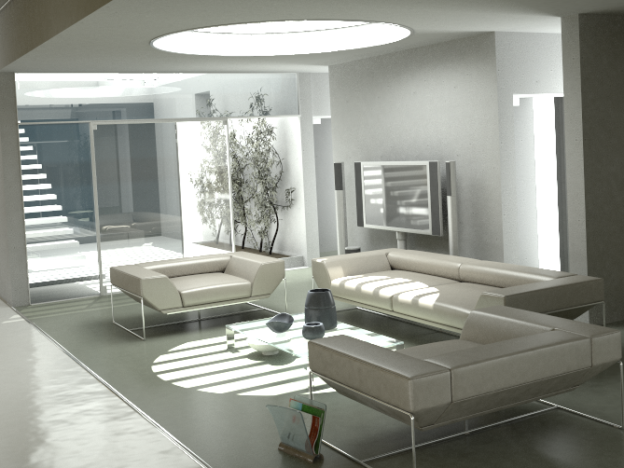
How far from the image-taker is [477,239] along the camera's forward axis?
8358 millimetres

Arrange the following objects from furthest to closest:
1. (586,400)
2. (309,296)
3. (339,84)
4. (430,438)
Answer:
(339,84) > (309,296) > (586,400) > (430,438)

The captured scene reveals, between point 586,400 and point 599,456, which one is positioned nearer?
point 599,456

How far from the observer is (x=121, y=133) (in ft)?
33.1

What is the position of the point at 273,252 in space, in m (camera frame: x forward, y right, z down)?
(12.41, -0.57, 0.27)

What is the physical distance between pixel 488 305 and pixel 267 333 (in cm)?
182

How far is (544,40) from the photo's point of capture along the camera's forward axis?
812 cm

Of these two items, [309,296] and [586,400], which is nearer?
[586,400]

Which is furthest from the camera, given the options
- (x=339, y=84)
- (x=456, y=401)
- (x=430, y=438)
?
(x=339, y=84)

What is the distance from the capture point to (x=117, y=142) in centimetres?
1008

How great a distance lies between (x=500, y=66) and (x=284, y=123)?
4.48 meters

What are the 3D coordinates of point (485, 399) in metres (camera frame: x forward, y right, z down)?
(4.27, 0.89, 0.84)

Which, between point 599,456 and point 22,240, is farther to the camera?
point 22,240

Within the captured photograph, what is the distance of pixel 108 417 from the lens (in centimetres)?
548

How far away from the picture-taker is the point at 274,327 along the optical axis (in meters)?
6.63

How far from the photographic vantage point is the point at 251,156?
12.3m

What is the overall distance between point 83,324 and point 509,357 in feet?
17.6

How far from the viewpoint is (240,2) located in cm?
559

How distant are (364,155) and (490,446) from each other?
5.82 m

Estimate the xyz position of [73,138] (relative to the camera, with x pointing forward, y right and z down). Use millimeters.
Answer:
(9855, -2844, -1141)

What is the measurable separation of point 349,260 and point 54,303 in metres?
3.78

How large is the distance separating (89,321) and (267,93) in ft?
13.3

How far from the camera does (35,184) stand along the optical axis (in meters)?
9.69
